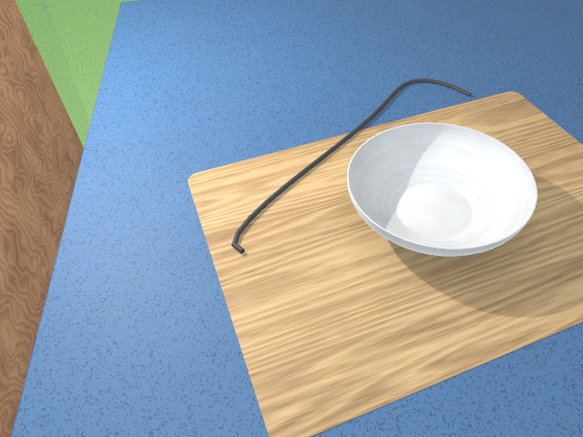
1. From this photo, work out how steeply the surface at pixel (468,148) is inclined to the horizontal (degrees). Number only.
48
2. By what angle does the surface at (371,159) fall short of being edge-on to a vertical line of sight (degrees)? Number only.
42
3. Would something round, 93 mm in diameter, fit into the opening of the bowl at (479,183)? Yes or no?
yes
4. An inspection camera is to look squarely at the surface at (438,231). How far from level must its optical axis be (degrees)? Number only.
90
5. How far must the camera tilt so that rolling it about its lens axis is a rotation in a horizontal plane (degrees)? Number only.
44
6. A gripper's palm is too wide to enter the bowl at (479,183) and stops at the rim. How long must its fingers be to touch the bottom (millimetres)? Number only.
41
